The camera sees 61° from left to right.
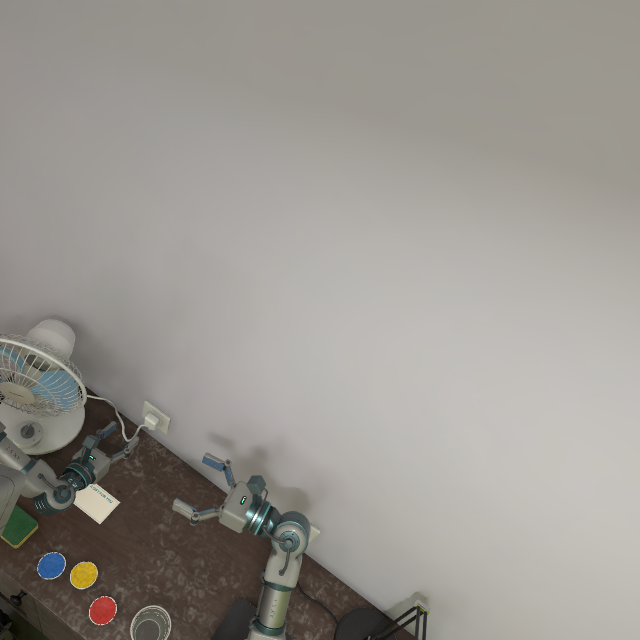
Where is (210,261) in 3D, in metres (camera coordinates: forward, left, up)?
(0.952, 0.193, 0.103)

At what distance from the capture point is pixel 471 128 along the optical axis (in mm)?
602

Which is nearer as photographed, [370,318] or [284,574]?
[370,318]

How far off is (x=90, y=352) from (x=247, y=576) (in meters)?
0.697

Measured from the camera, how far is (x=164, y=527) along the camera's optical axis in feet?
4.499

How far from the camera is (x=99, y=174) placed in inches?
37.91

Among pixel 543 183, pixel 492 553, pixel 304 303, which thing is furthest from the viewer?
pixel 492 553

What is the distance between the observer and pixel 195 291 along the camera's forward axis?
3.360 ft

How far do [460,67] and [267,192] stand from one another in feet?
1.081

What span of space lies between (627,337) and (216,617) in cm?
112.3

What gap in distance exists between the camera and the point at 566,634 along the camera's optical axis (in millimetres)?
1080

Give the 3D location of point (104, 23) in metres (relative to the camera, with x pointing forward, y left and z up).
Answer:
(0.765, 0.305, 0.419)

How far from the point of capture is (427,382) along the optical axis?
0.863 m

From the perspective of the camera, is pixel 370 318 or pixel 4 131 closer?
pixel 370 318

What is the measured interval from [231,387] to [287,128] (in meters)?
0.612

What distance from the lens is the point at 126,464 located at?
56.41 inches

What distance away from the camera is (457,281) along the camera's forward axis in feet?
2.382

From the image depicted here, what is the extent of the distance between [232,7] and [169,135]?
232 millimetres

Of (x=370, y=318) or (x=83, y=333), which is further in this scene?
(x=83, y=333)

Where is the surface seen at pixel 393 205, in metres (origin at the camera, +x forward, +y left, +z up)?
(0.707, -0.096, 0.150)

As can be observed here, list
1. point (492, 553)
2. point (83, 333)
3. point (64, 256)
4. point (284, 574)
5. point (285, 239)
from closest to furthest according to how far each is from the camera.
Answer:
1. point (285, 239)
2. point (284, 574)
3. point (492, 553)
4. point (64, 256)
5. point (83, 333)

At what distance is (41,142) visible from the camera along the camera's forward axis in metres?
0.991

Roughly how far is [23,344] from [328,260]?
70.3cm
